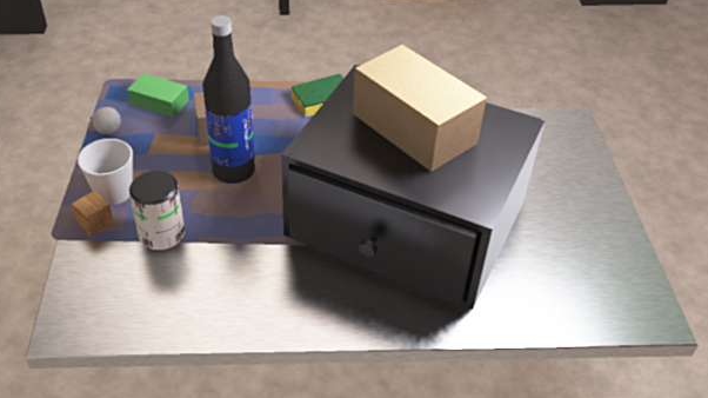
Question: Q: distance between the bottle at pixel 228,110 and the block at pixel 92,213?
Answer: ~0.27 m

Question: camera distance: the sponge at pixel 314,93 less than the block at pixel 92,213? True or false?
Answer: false

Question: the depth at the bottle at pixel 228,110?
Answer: ~1.24 m

